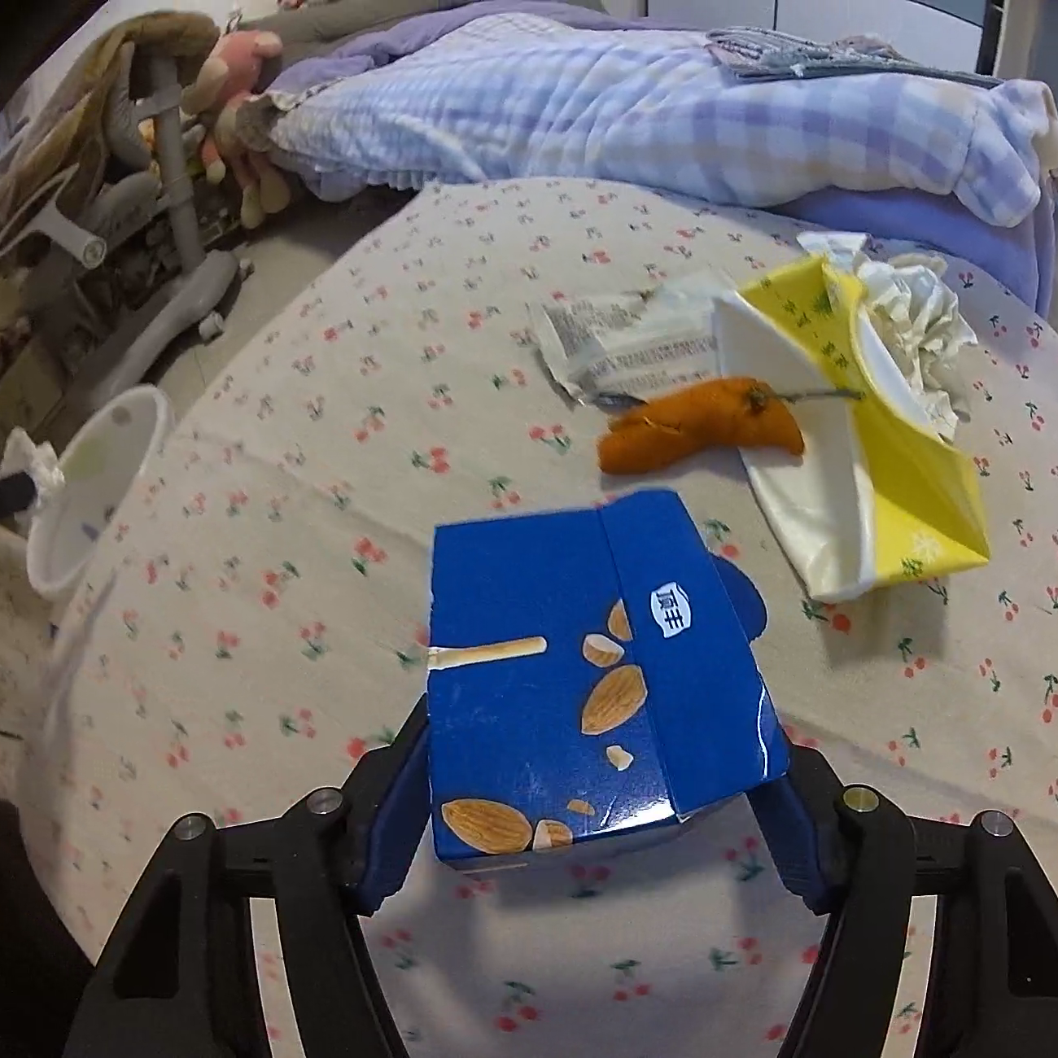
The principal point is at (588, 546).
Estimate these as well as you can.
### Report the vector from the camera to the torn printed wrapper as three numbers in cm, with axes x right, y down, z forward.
(1.4, -8.8, 18.0)

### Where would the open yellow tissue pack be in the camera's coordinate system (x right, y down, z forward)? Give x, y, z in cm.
(8.1, -3.4, 12.7)

